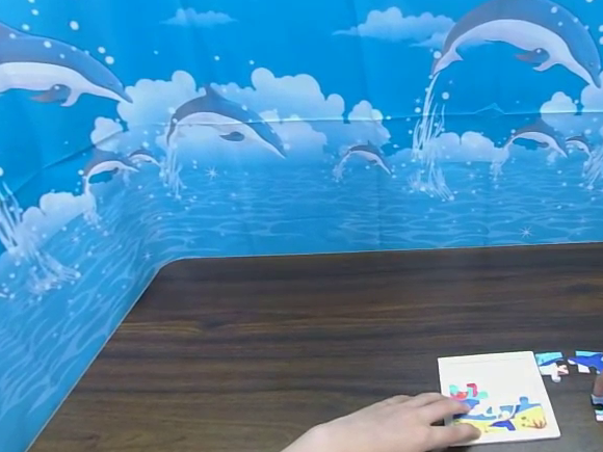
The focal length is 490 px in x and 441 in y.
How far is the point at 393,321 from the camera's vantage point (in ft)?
2.072

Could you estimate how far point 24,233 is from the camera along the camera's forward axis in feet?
2.026

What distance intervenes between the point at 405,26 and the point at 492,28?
100 millimetres

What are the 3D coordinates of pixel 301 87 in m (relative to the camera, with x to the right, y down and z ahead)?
(-0.001, -0.193, 0.614)

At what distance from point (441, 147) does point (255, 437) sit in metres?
0.427

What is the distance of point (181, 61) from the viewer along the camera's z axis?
63.2cm

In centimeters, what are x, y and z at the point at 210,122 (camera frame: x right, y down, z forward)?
(-11.8, -15.3, 67.8)

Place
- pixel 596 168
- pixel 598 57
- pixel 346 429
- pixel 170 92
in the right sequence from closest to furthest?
pixel 346 429, pixel 598 57, pixel 596 168, pixel 170 92

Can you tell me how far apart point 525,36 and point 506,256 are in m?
0.348

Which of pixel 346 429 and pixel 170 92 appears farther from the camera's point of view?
pixel 170 92

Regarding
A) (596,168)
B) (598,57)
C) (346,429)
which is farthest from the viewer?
(596,168)

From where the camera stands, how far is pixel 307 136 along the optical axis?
0.658 metres

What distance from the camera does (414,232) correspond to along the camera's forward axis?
2.375 feet

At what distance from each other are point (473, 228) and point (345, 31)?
35.8 cm

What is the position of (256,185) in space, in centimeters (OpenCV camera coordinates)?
(-6.1, -6.6, 72.7)

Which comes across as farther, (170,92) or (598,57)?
(170,92)

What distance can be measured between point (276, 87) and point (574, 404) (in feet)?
1.719

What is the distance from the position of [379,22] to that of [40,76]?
385 mm

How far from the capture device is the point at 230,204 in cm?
76.0

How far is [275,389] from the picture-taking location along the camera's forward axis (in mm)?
587

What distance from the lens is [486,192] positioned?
653mm

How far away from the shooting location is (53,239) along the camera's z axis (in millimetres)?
653
